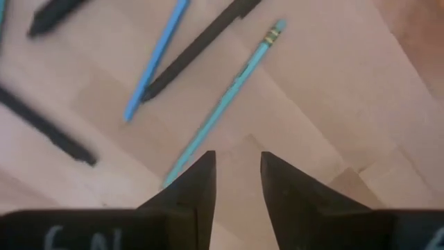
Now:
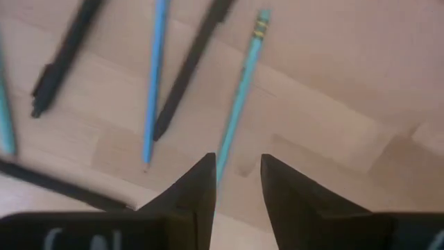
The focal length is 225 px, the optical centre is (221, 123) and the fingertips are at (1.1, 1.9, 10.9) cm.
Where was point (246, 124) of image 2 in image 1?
[229, 117]
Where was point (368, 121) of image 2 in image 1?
[330, 149]
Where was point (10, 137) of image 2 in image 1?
out of view
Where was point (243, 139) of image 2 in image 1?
[222, 129]
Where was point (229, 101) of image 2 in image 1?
[223, 90]
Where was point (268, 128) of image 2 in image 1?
[246, 126]
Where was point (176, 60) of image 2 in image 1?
[189, 35]
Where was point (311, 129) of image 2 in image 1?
[282, 140]
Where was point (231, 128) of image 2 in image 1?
[215, 115]
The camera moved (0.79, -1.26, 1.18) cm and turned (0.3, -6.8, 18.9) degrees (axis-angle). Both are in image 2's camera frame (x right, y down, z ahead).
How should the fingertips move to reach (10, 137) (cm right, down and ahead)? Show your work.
Match in image 1: out of view, so can't triangulate
Estimated depth ≈ 18.4 cm
Right of the camera ≈ -17.4 cm
Down from the camera ≈ 1.2 cm
From the fingertips = (right, down, depth) - fingertips = (-17.4, 1.2, 18.4) - (1.1, 1.9, 10.9) = (-18.5, -0.7, 7.5) cm
If I closed now, would that point be between the fingertips? no
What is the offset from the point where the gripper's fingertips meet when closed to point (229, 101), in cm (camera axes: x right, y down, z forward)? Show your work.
Match in image 1: (223, 90)
Lens distortion: small
With the camera's turn undone = (223, 90) rotated by (-0.3, 6.8, -18.9) degrees = (239, 88)
Disparity in y = 88 - 101 = -13 px
Pixels from centre = 88 - 123 = -35 px
Depth = (focal length × move down - pixels from centre × move ahead) / disparity = (225 × (-1.26) - (-35) × 1.18) / (-13) = (-283.5 - (-41.3)) / (-13) = -242.2 / (-13) = 18.6 cm
Right of the camera = (x - centre x) × depth / focal length = (229 - 221) × 18.6 / 225 = 0.7 cm
Down from the camera = (y - centre y) × depth / focal length = (101 - 123) × 18.6 / 225 = -1.8 cm
From the fingertips = (right, down, depth) - fingertips = (0.7, -1.8, 18.6) - (1.1, 1.9, 10.9) = (-0.4, -3.7, 7.7) cm
If I closed now, would that point be between the fingertips? no
